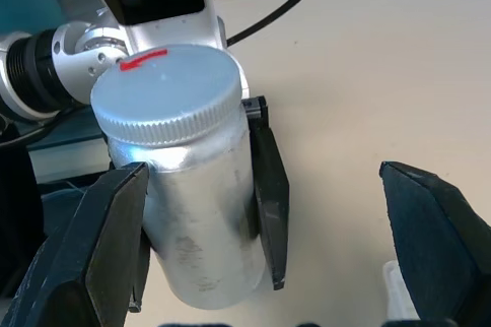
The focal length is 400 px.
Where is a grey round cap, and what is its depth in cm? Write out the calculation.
Pixel: (168, 94)
Edges: (92, 108), (239, 83)
Span in the image = sqrt((239 - 92)^2 + (108 - 83)^2) = 149 px
Actual span ≈ 5.0 cm
Distance = focal length * actual span / span in the image = 400 * 5.0 / 149 = 13.4 cm
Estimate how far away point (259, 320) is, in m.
0.26
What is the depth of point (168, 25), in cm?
18.9
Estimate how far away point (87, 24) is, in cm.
27.2
